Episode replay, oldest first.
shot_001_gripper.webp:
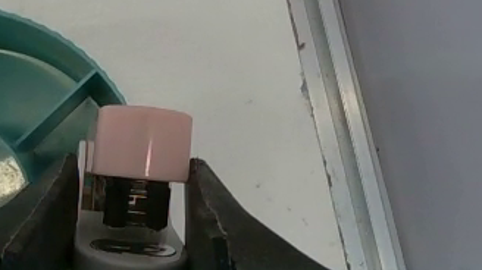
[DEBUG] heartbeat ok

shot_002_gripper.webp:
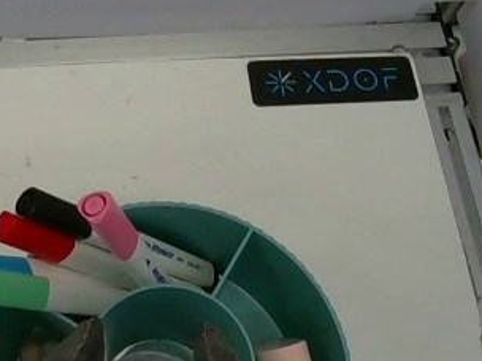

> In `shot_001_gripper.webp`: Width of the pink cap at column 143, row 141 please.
0.024 metres
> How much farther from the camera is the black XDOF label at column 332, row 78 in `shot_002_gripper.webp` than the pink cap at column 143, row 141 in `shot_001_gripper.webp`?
0.269 metres
